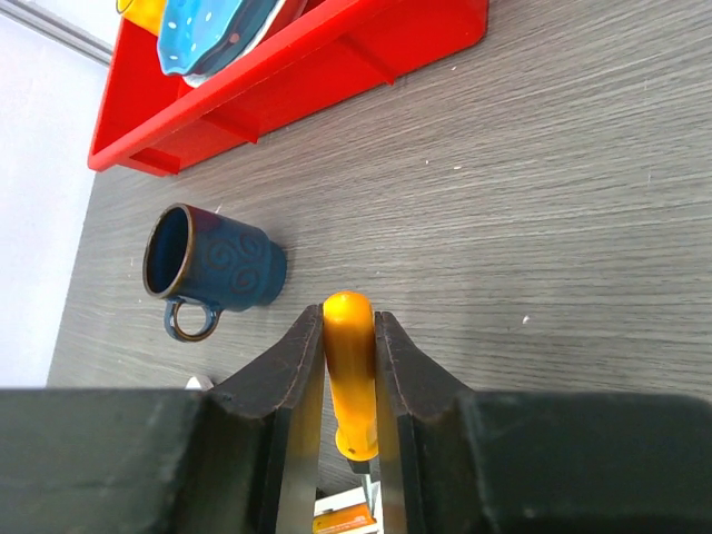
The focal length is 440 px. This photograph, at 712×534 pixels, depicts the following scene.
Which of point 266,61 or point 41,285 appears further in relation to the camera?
point 41,285

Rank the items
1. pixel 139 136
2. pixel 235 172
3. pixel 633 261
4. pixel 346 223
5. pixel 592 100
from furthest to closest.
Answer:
1. pixel 235 172
2. pixel 139 136
3. pixel 346 223
4. pixel 592 100
5. pixel 633 261

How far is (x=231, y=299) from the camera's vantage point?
0.947 feet

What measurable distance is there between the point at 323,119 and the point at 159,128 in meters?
0.131

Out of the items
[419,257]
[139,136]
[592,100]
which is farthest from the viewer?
[139,136]

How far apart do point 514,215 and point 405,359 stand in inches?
5.36

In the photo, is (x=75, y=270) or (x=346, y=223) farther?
(x=75, y=270)

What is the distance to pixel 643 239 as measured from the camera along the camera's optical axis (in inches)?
6.68

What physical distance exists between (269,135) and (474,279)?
237 millimetres

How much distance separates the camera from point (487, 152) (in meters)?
0.226

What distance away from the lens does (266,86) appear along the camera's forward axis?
0.939ft

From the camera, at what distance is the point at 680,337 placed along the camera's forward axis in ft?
0.511

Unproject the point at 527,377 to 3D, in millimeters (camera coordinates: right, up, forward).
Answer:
(74, -48, 189)

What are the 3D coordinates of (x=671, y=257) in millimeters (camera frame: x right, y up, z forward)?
(118, 3, 162)

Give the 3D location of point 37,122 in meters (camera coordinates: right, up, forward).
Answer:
(-0.519, 0.233, 0.698)

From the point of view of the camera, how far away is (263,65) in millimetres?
249

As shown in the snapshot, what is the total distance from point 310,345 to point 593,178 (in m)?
0.151

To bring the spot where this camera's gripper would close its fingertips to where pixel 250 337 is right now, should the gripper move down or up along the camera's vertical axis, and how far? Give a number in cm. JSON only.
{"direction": "down", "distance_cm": 3.6}

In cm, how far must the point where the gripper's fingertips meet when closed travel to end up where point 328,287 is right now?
13.6

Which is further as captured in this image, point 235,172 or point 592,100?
point 235,172

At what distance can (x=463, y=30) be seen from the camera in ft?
0.750

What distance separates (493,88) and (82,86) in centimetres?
78.3

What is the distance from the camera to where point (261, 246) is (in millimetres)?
297

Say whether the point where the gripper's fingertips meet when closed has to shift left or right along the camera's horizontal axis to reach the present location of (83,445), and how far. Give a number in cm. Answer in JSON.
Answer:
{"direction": "left", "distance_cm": 1.7}

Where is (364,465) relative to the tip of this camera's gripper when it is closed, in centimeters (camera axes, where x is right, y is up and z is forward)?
(0.5, -5.8, 1.6)

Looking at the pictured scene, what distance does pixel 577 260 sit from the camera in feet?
0.607

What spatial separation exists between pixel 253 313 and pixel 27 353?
1.880 ft
